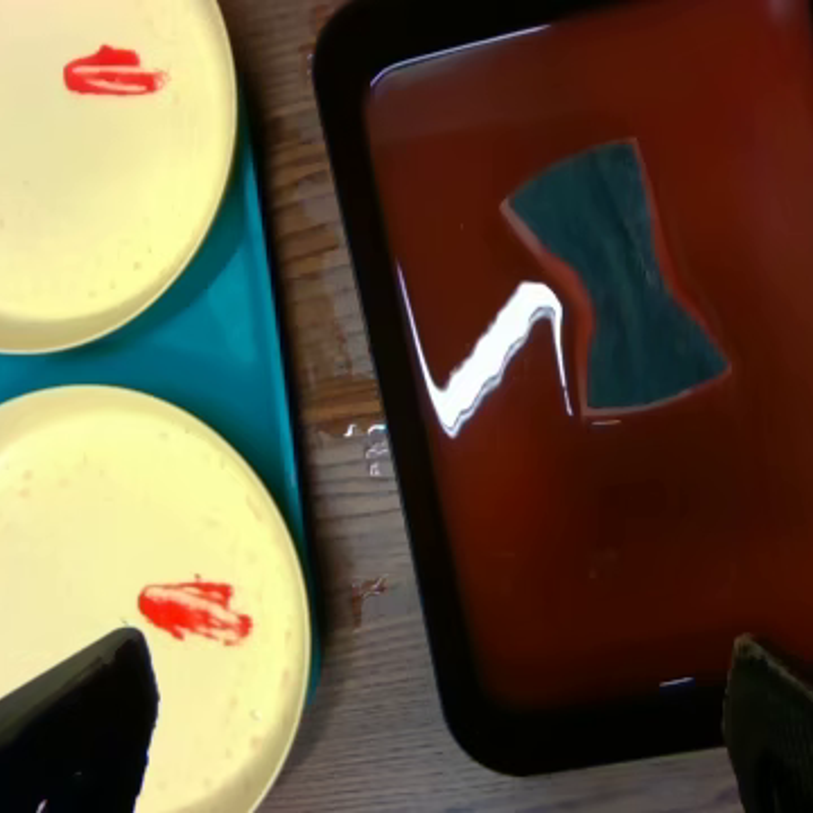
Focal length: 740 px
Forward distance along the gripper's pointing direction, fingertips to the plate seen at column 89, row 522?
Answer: 0.174 m
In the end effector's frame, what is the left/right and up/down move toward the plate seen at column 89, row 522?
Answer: left by 0.140 m, then down by 0.094 m
